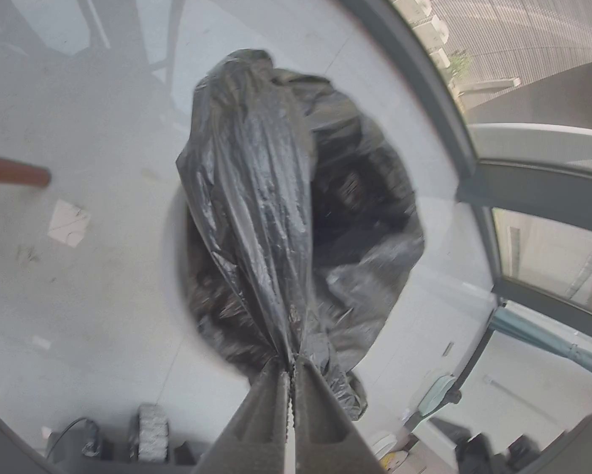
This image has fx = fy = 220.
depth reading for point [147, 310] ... 31.3 cm
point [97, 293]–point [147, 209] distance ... 16.6 cm
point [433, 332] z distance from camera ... 95.1 cm
